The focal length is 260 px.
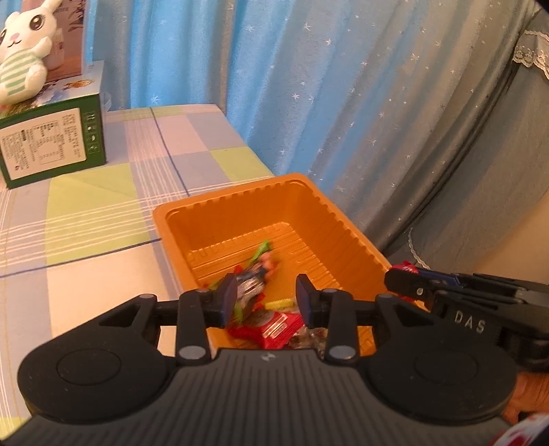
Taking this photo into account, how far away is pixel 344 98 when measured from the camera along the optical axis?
75.7cm

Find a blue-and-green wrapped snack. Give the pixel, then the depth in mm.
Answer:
(252, 278), 256 mm

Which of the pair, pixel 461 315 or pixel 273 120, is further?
pixel 273 120

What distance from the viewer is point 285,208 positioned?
14.60 inches

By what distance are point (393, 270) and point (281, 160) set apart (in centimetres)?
69.7

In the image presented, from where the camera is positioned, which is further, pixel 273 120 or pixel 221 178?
pixel 273 120

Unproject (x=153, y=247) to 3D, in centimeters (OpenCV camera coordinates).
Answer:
(-14.1, 3.8, 29.4)

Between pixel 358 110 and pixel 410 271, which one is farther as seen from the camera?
pixel 358 110

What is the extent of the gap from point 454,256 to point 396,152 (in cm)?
52.9

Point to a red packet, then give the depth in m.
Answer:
(275, 326), 0.221 m

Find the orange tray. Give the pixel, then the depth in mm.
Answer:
(308, 202), 352 mm

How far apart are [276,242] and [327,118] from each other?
2.014 ft

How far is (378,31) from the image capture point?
57.8 cm

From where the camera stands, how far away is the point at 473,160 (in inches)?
31.04

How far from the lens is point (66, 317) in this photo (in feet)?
0.65

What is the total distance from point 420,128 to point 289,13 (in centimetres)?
60.5

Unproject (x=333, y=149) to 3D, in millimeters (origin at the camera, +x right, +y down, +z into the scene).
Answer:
(246, -256, 922)

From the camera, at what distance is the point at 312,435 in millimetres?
35

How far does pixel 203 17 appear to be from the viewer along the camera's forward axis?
47.7cm

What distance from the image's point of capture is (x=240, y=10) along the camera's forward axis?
49.1 centimetres
